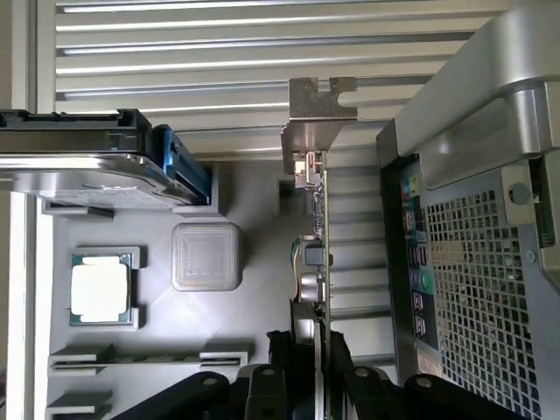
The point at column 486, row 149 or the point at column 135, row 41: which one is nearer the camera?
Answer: the point at column 486, row 149
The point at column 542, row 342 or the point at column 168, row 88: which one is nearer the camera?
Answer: the point at column 542, row 342
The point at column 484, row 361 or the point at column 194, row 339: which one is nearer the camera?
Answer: the point at column 484, row 361
